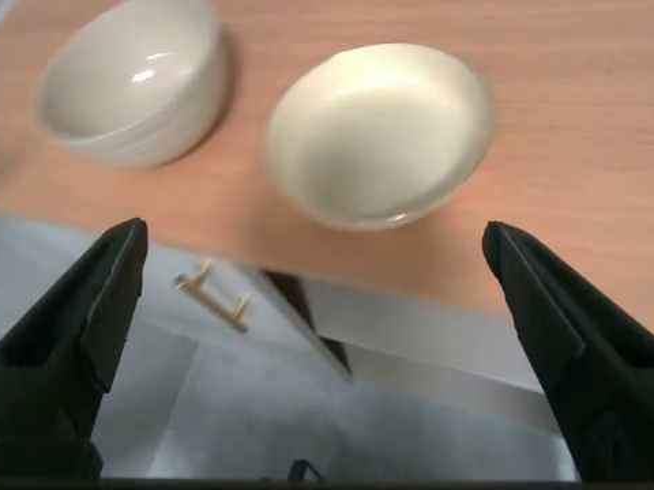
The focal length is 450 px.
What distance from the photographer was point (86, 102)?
0.37 m

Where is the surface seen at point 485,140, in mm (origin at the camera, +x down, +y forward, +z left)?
(-64, 285, -98)

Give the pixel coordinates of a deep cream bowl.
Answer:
(131, 85)

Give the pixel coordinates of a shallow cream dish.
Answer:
(380, 134)

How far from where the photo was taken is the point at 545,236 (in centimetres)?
26.0

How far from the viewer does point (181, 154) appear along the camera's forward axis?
1.157ft

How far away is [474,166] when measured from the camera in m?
0.28

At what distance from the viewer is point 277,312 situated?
528 mm

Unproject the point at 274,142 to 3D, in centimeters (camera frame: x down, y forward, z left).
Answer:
(-7.5, 32.2, 3.8)

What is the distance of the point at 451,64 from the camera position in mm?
313

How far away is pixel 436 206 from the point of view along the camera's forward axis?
27.2cm

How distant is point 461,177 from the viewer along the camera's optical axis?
27.7cm
